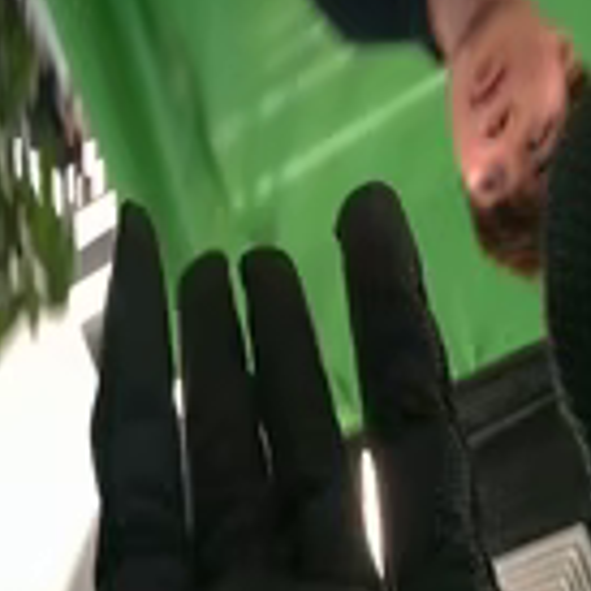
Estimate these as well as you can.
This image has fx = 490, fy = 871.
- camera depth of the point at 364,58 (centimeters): 126
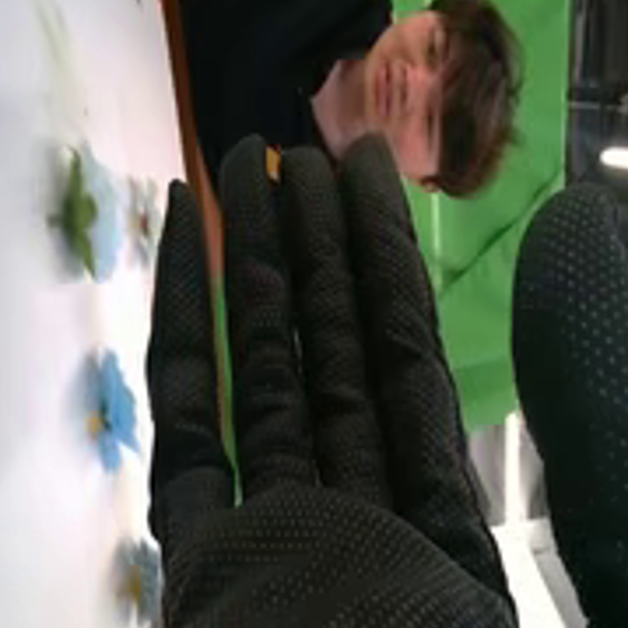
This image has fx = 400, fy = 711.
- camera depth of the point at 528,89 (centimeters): 134
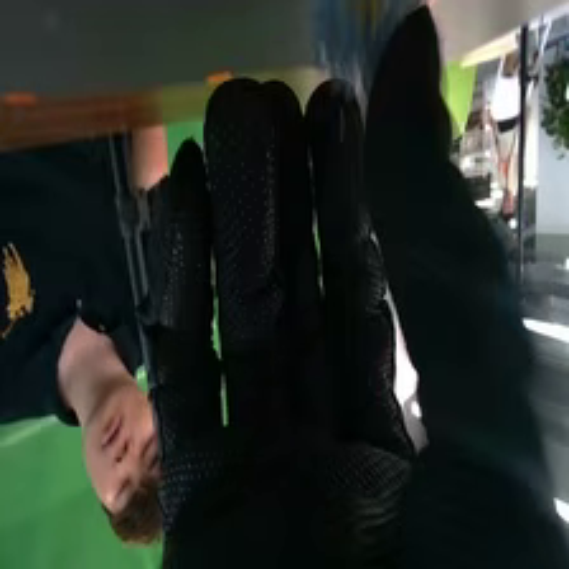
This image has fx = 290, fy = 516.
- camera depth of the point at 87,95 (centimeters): 22
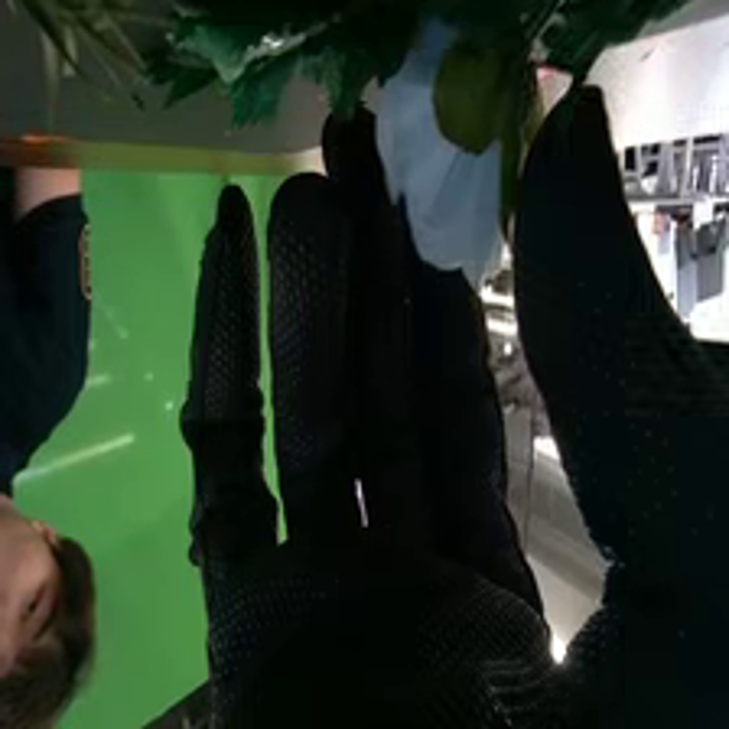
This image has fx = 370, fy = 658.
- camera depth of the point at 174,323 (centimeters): 118
